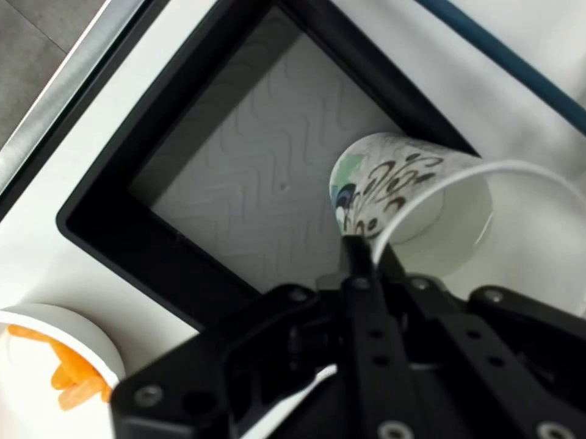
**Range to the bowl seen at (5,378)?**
33.4 centimeters.

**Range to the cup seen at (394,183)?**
17.4 centimeters.

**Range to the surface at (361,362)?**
8.8 centimeters.

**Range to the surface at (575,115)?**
21.3 centimeters.

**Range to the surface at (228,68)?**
24.1 centimeters.

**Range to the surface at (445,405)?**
8.6 centimeters.

